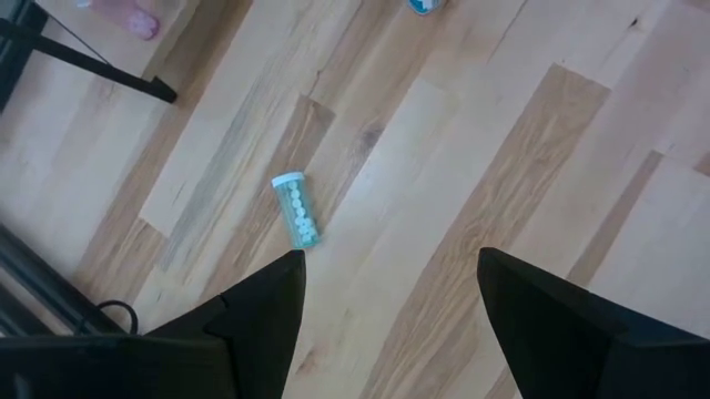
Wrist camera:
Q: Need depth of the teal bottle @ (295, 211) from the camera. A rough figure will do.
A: Looks like 30 centimetres.
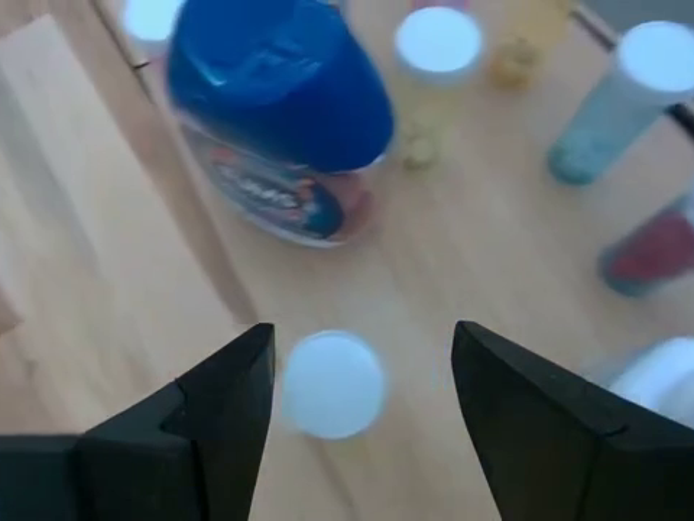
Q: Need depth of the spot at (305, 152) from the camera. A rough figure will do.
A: Looks like 12 centimetres.
